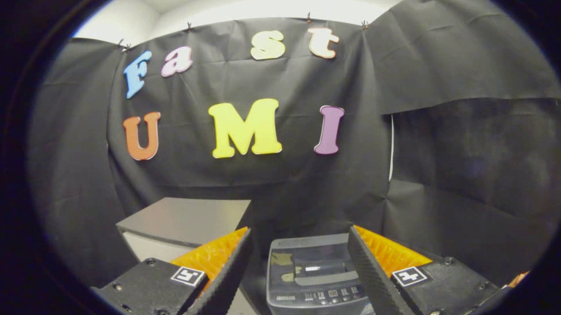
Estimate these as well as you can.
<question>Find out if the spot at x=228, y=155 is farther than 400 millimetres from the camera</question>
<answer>Yes</answer>
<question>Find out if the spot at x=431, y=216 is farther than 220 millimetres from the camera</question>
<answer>Yes</answer>
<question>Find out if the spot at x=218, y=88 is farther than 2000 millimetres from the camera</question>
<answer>No</answer>
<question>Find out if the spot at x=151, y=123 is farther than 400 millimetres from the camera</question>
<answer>Yes</answer>
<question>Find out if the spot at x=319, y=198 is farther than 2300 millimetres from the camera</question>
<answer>No</answer>
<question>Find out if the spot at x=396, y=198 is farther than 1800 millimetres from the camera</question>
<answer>No</answer>
